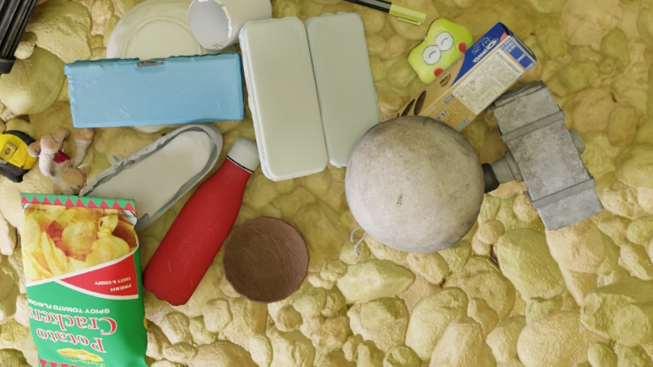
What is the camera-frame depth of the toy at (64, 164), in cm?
111.2
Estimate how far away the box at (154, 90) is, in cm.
106.6
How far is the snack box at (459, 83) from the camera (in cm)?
104.2
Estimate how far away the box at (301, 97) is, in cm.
106.0
